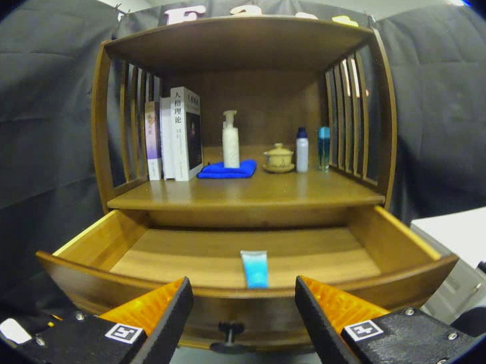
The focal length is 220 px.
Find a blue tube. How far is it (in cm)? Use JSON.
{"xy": [253, 257], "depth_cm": 36.6}
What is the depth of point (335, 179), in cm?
47.6
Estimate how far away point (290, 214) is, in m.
0.467
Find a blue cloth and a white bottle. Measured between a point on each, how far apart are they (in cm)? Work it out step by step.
Blue cloth: at (212, 171), depth ≈ 54.6 cm
White bottle: at (230, 132), depth ≈ 55.2 cm
Gap in the image plane ≈ 12.9 cm
Depth gap = 55.2 − 54.6 = 0.6 cm
Total distance = √(gap in the image plane² + depth gap²) = √(12.9² + 0.6²) = 12.9 cm
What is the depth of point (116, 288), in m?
0.166
